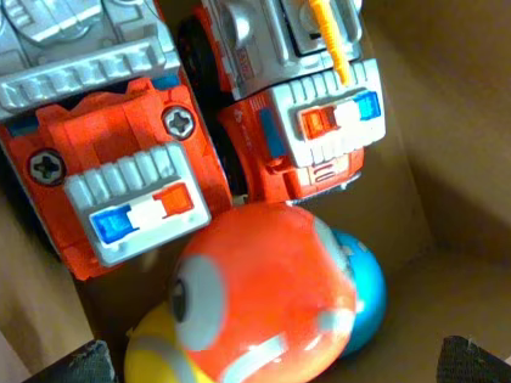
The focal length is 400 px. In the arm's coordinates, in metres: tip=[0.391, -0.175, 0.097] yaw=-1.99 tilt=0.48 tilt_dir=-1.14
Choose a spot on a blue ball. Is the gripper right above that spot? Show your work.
Blue ball: pixel (364, 265)
Spot straight below the gripper: (259, 338)
Gap right in the image: about 0.060 m
Gap up in the image: about 0.008 m
Image right, in the arm's axes = (cos(yaw), sin(yaw)) = (cos(-1.99), sin(-1.99)) = (-0.407, -0.913)
Image up, in the arm's axes = (-sin(yaw), cos(yaw)) = (0.913, -0.407)
Move = gap right * image right + gap up * image up = 0.060 * (-0.407, -0.913) + 0.008 * (0.913, -0.407) = (-0.017, -0.058) m
Goal = tip + move = (0.391, -0.175) + (-0.017, -0.058) = (0.374, -0.233) m
Length of the move = sqrt((-0.017)^2 + (-0.058)^2) = 0.060 m
Lined up (within 0.02 m)? 0.060 >= 0.02, so no
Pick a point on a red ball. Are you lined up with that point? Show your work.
Red ball: pixel (263, 299)
Spot straight below the gripper: (259, 338)
Gap right in the image: about 0.002 m
Gap up in the image: about 0.011 m
Image right, in the arm's axes = (cos(yaw), sin(yaw)) = (cos(-1.99), sin(-1.99)) = (-0.407, -0.913)
Image up, in the arm's axes = (-sin(yaw), cos(yaw)) = (0.913, -0.407)
Move = gap right * image right + gap up * image up = 0.002 * (-0.407, -0.913) + 0.011 * (0.913, -0.407) = (0.009, -0.006) m
Goal = tip + move = (0.391, -0.175) + (0.009, -0.006) = (0.400, -0.181) m
Length of the move = sqrt(0.009^2 + (-0.006)^2) = 0.011 m
Lined up (within 0.02 m)? 0.011 < 0.02, so yes
